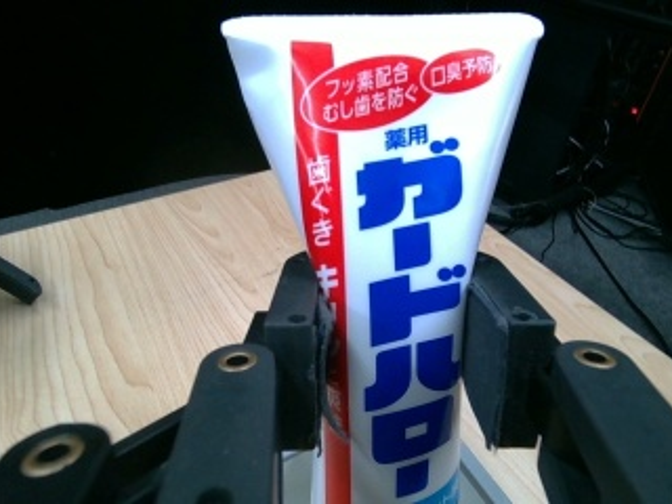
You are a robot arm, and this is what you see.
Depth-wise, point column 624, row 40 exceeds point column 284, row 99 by 1455 mm.
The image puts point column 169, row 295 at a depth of 370 mm.
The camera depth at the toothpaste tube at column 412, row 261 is 80 mm.
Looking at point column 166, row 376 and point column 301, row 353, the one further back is point column 166, row 376.
